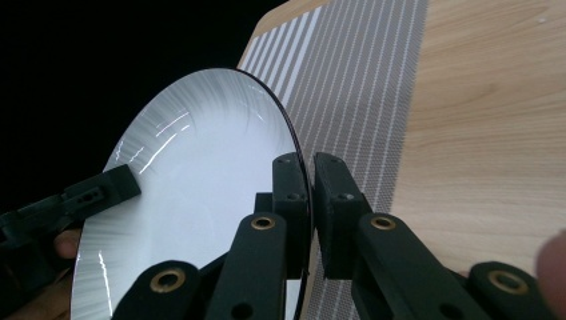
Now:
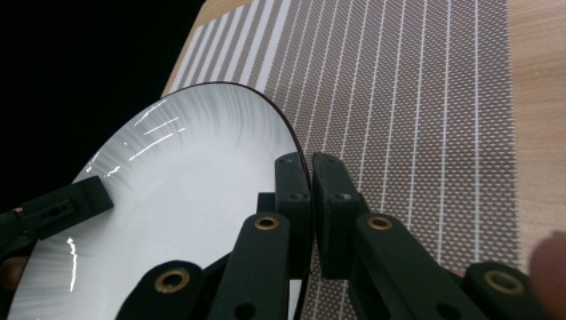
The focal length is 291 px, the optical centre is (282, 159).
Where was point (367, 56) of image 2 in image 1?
[353, 57]
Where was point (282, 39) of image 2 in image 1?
[307, 48]
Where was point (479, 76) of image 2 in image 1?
[403, 64]
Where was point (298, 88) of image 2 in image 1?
[314, 77]
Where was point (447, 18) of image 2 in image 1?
[395, 34]
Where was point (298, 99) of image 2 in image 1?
[314, 83]
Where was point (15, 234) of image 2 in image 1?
moved
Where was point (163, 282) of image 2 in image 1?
on the gripper
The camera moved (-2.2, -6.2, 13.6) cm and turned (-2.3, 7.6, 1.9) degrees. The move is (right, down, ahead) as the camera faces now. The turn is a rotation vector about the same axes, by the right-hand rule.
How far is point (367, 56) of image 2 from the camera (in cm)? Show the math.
In image 1: (353, 57)
Lens distortion: small
Without the rotation = (353, 57) rotated by (2.3, -7.6, -1.9) degrees = (310, 44)
Parallax in x = 310 - 367 = -57 px
Pixels from centre = 310 - 282 = 28 px
Depth = (focal length * move right - pixels from centre * move ahead) / parallax = (291 * (-2.2) - 28 * 13.6) / (-57) = (-640.2 - 380.8) / (-57) = -1021 / (-57) = 17.9 cm
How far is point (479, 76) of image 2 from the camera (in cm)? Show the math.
In image 1: (403, 64)
Lens distortion: small
Without the rotation = (403, 64) rotated by (2.3, -7.6, -1.9) degrees = (358, 52)
Parallax in x = 358 - 479 = -121 px
Pixels from centre = 358 - 282 = 76 px
Depth = (focal length * move right - pixels from centre * move ahead) / parallax = (291 * (-2.2) - 76 * 13.6) / (-121) = (-640.2 - 1033.6) / (-121) = -1673.8 / (-121) = 13.8 cm
